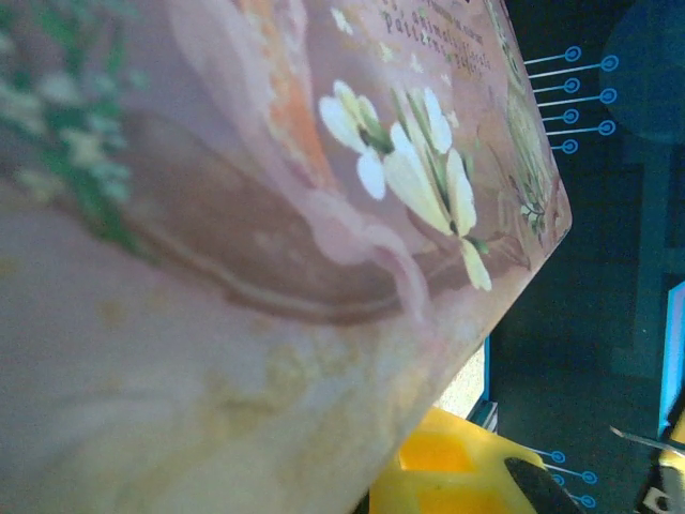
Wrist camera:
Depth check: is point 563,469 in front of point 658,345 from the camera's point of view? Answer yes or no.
No
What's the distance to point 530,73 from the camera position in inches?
The depth is 21.0in.
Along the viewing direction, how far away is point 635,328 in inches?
Roughly 20.2in from the viewpoint.
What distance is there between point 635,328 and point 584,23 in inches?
approx 14.8in
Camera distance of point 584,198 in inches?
I'd estimate 20.6in.
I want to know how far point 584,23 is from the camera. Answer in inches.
Point 584,23 sits about 19.5in away.
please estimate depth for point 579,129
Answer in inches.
20.2in or so.
